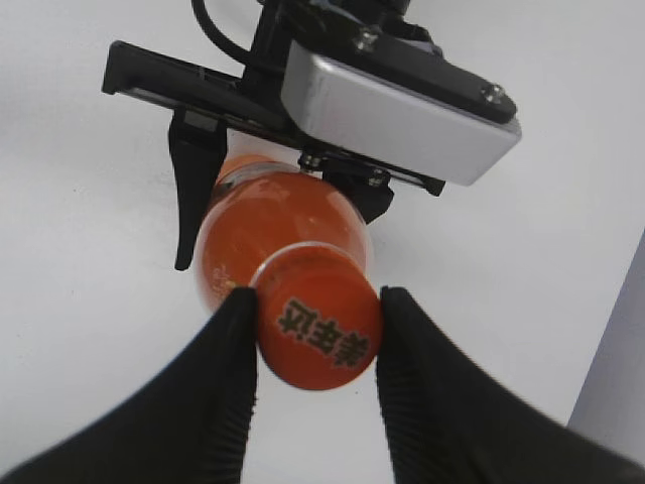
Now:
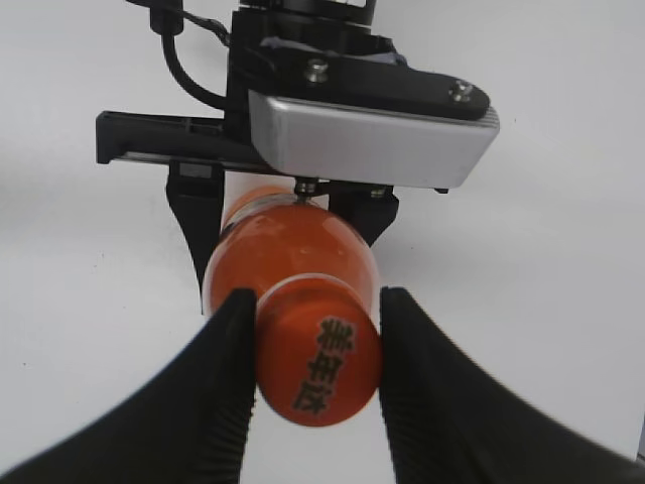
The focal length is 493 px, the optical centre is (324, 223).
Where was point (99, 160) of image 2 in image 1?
[104, 89]
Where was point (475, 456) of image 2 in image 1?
on the gripper
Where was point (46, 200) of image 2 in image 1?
[28, 122]
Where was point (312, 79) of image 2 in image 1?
[360, 47]
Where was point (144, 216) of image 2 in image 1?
[128, 159]
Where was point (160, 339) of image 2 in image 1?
[121, 288]
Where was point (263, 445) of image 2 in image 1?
hidden
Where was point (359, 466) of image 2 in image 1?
[295, 448]
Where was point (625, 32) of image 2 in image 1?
[630, 78]
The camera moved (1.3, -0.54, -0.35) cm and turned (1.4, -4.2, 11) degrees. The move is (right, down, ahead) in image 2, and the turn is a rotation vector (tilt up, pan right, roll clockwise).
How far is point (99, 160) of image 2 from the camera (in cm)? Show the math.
Same point in image 1: (104, 89)
Lens distortion: small
Without the rotation = (104, 89) rotated by (-1.4, 4.2, -11) degrees = (128, 145)
Shift in x = 128 - 99 = 29 px
Pixels from centre = 128 - 324 = -196 px
Depth = (focal length * move right - pixels from centre * move ahead) / shift = (493 * 1.3 - (-196) * (-0.35)) / 29 = (640.9 - 68.6) / 29 = 572.3 / 29 = 19.7 cm
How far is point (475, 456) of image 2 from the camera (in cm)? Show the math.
Same point in image 1: it moves with the camera, so can't triangulate
Depth: about 6.0 cm
